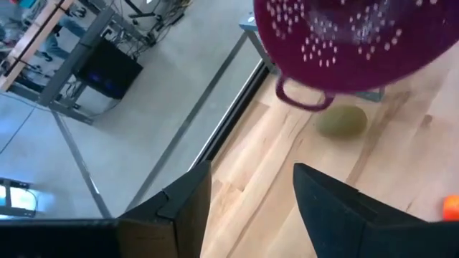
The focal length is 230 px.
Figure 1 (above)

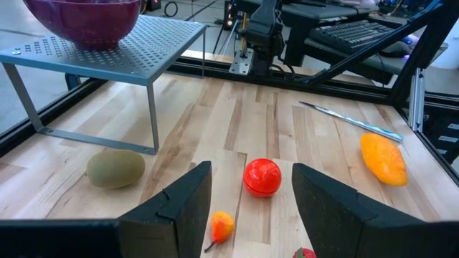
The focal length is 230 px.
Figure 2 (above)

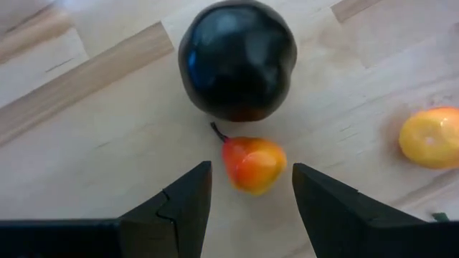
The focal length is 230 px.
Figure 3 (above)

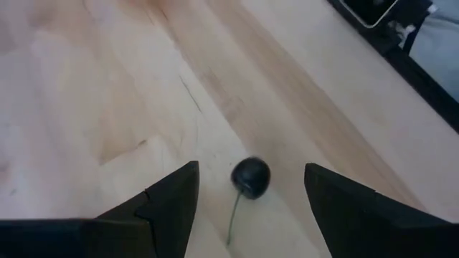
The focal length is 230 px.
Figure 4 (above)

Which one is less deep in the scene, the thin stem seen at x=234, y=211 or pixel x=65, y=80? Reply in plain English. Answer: The thin stem seen at x=234, y=211, by the look of it.
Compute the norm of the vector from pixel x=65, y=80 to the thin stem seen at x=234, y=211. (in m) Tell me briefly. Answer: About 0.16 metres apart.
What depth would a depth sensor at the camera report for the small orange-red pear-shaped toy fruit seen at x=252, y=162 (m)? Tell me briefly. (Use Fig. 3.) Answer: About 0.11 metres.
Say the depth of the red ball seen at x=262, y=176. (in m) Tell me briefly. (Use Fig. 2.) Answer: 0.31 metres from the camera.
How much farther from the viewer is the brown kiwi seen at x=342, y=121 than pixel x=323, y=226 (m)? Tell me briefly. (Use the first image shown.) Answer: Around 0.24 metres, I think.
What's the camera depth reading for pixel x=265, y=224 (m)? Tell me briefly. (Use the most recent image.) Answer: 0.15 metres from the camera.
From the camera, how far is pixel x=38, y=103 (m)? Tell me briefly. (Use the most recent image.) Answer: About 0.17 metres from the camera.
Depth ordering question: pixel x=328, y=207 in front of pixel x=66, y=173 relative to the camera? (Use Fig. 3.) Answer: Yes.
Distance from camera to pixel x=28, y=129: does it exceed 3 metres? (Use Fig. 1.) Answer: Yes.
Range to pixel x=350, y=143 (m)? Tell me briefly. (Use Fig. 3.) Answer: Roughly 0.13 metres from the viewpoint.
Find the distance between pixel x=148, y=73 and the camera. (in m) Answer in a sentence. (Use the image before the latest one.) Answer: Pixel x=148, y=73 sits about 0.14 metres away.
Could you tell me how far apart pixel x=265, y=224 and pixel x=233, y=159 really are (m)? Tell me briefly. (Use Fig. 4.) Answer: 0.05 metres
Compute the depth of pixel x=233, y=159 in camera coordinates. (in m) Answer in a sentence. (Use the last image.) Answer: That's 0.16 metres.
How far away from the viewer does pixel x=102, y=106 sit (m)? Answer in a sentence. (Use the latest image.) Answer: That's 0.17 metres.
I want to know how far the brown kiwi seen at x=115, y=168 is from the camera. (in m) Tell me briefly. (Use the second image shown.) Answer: 0.29 metres.
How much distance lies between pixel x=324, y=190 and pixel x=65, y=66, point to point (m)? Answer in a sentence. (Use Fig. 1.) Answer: They're about 2.85 metres apart.
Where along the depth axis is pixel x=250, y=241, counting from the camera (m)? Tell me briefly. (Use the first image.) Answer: Approximately 0.36 metres.
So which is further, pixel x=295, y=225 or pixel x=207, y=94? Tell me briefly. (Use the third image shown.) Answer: Probably pixel x=295, y=225.
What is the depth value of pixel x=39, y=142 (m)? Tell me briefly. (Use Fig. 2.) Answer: 0.37 metres, roughly.
